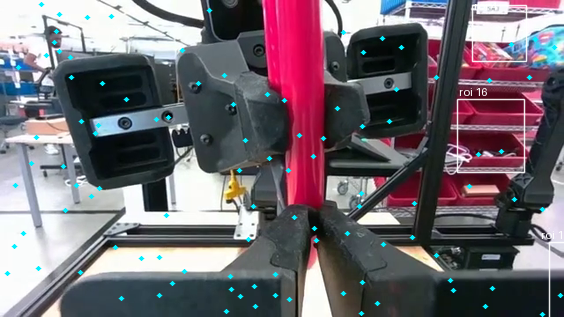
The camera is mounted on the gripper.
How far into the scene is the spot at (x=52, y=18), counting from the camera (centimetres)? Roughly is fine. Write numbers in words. Three hundred eighty-nine centimetres.
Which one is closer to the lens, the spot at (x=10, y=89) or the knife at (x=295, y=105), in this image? The knife at (x=295, y=105).
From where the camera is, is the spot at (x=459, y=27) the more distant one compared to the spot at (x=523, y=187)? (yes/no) No.
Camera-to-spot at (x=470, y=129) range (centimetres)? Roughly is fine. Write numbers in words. Two hundred ten centimetres.
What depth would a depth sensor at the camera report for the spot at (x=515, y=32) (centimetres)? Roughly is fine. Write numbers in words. Two hundred twenty-four centimetres.
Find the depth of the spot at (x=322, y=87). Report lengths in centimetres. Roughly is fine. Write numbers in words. Nine centimetres.
